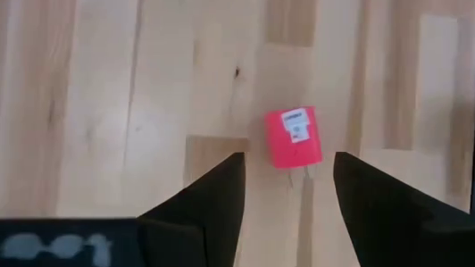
(1) left/right distance from the fingertips to the pink charger block @ (x=293, y=137)
Solution: 7 mm right
(2) Distance of the pink charger block @ (x=293, y=137) from the lens?
Solution: 189 mm
